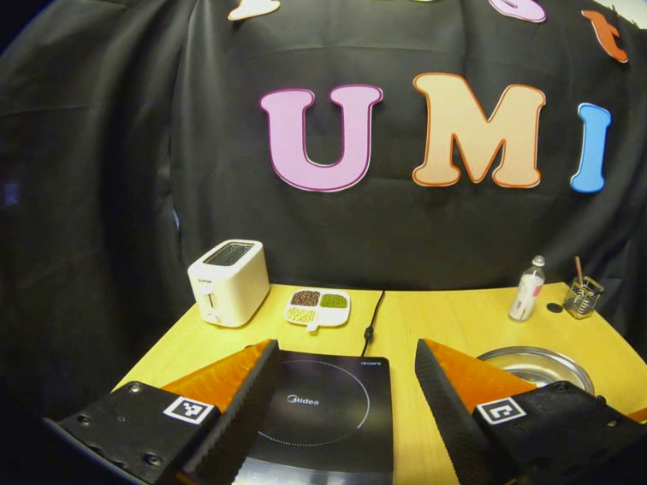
the white toaster seen at column 228, row 281 → the black cooktop seen at column 325, row 423 length:
35 centimetres
camera-to-white toaster seen at column 228, row 281 distance:
52 centimetres
the black cooktop seen at column 325, row 423 range from camera:
30 centimetres
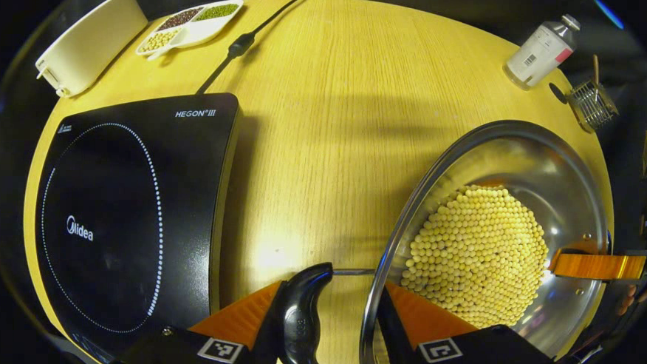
the black induction cooktop seen at column 133, row 211 → the surface at column 210, row 27 length:
27 centimetres
camera-to-black induction cooktop seen at column 133, row 211 distance:
12 centimetres
the surface at column 456, row 299 range from camera:
15 centimetres
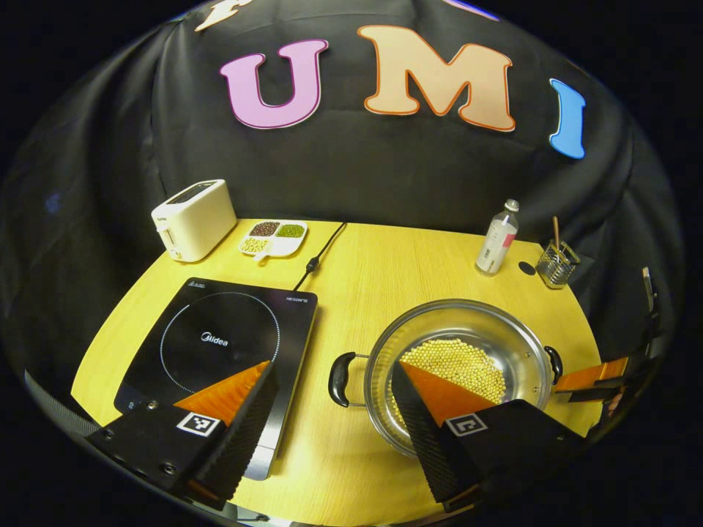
the induction cooktop seen at column 217, row 345 → the surface at column 477, row 351 length:
37 centimetres
camera-to-surface at column 346, row 392 distance:
26 centimetres
the induction cooktop seen at column 217, row 345 range from camera:
25 centimetres
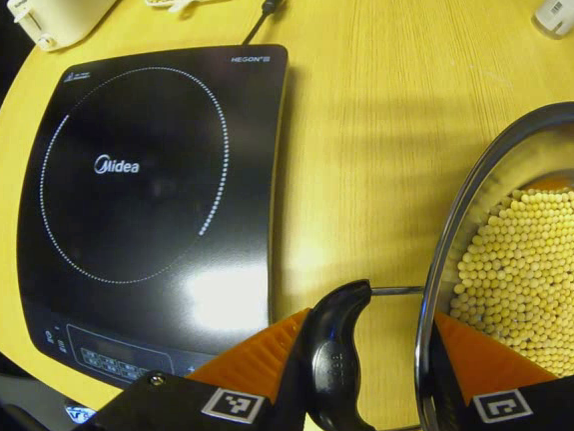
the cooktop seen at column 151, row 201 → the table seen at column 380, row 116 length:
21 centimetres
camera-to-surface at column 270, row 416 distance:
7 centimetres
the cooktop seen at column 151, row 201 range from camera:
23 centimetres
